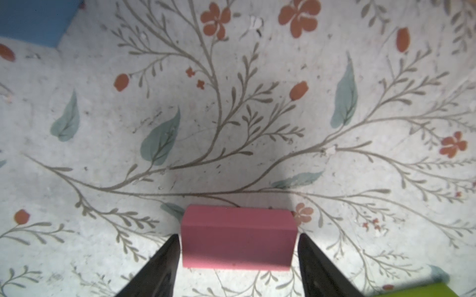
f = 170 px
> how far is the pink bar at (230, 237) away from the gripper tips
0.011 metres
